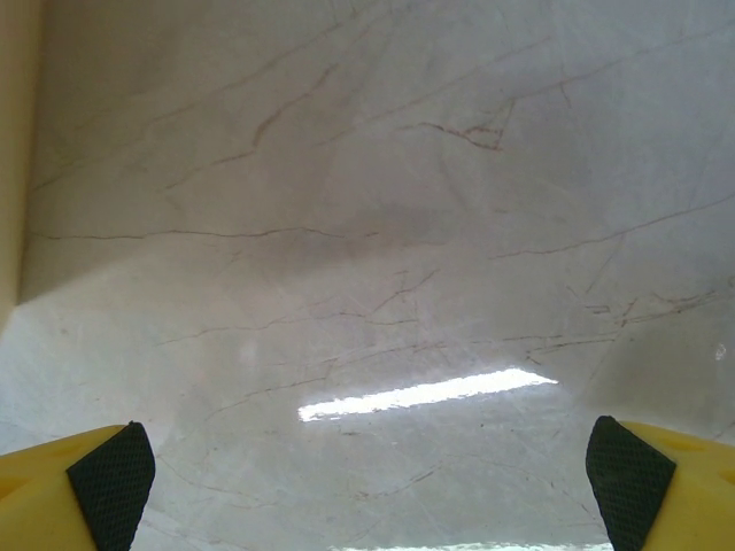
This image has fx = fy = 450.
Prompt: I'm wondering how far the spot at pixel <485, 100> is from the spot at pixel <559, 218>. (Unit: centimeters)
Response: roughly 2.9 centimeters

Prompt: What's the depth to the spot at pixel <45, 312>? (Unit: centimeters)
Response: It's roughly 15.9 centimeters from the lens.

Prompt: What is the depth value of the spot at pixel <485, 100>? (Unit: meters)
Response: Around 0.092 meters.

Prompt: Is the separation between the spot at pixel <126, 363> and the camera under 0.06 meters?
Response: nope

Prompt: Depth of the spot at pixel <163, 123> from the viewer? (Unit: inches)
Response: Its depth is about 4.7 inches.

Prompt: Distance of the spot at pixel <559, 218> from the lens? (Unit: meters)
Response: 0.094 meters.

